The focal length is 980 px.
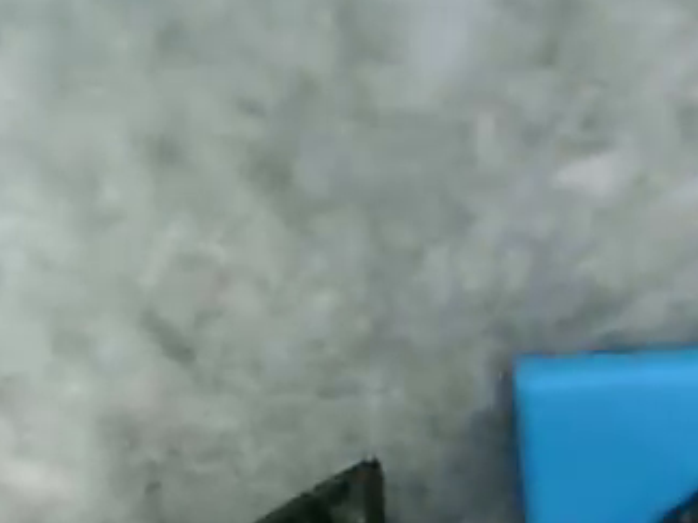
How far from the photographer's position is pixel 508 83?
11.6 centimetres

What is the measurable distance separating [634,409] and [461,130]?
40 mm

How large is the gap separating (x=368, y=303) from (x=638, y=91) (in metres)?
0.042

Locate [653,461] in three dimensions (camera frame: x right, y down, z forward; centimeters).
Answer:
(3.7, 2.4, 11.7)

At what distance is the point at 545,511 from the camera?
0.394 feet

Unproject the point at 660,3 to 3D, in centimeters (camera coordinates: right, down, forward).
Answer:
(3.5, -2.9, 11.2)

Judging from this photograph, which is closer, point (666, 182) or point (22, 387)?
point (666, 182)

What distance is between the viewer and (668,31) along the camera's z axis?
11.2cm

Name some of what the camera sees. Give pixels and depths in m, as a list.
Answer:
- grey desk [288, 83]: 0.121 m
- light blue triangle [645, 437]: 0.116 m

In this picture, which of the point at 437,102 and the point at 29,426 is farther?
the point at 29,426

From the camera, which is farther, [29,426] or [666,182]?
[29,426]

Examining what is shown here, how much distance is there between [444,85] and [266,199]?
26 mm

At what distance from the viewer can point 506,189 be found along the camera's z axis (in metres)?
0.120

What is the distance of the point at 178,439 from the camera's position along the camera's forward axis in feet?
0.449

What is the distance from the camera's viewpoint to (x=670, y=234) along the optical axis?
11.8 cm

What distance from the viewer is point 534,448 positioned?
118 millimetres

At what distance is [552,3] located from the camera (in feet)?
0.372

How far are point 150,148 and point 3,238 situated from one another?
0.079 feet
